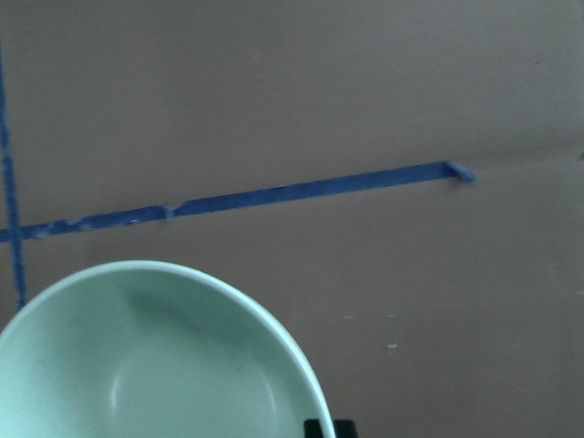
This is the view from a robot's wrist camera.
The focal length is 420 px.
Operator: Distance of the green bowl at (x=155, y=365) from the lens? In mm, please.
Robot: The depth is 194 mm.
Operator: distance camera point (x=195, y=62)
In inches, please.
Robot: Maybe 11.0 in.
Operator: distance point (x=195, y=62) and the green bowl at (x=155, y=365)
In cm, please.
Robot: Roughly 19.1 cm in a straight line.
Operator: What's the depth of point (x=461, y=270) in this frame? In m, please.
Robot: About 0.243 m from the camera.
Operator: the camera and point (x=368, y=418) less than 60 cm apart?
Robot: Yep
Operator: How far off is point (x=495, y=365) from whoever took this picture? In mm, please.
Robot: Depth: 238 mm.
